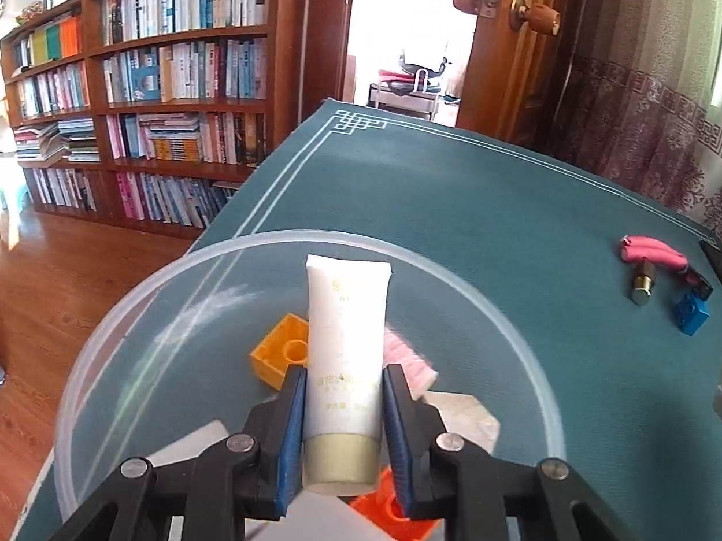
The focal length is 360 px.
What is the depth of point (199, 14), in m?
0.821
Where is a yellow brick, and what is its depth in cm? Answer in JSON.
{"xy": [278, 352], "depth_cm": 16.2}
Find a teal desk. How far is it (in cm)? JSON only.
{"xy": [466, 202], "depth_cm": 31.6}
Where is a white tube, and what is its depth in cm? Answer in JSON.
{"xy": [344, 358], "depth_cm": 10.8}
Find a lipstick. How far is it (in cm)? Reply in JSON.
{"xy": [642, 286], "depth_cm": 23.3}
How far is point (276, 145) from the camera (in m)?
1.054
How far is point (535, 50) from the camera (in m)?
0.529
